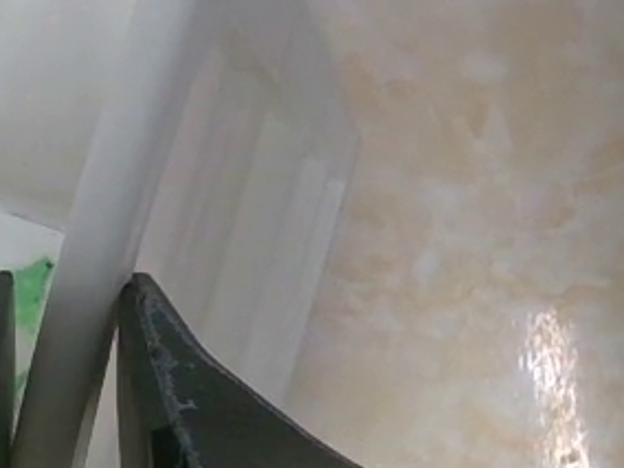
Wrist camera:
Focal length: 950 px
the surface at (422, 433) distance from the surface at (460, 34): 15.4 centimetres
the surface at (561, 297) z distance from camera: 37.9 centimetres
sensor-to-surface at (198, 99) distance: 14.0 centimetres
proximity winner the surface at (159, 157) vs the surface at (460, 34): the surface at (159, 157)
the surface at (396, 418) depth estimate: 38.3 centimetres
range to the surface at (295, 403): 38.7 centimetres
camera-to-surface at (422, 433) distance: 38.1 centimetres
